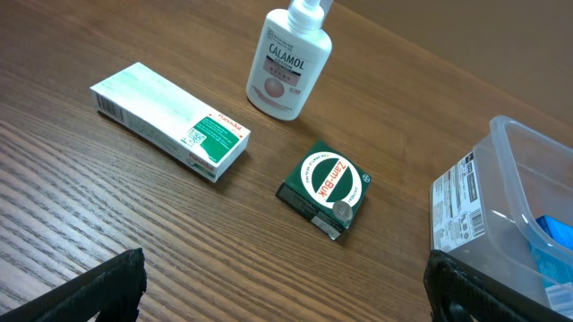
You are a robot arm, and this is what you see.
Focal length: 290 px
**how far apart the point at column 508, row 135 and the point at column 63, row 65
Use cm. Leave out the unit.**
39.8

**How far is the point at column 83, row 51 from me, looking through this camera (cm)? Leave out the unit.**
27.7

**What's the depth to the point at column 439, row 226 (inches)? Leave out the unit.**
10.5

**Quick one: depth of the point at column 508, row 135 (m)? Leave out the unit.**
0.247

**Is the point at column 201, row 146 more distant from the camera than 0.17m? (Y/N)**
Y

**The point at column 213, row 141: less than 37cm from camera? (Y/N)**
Y

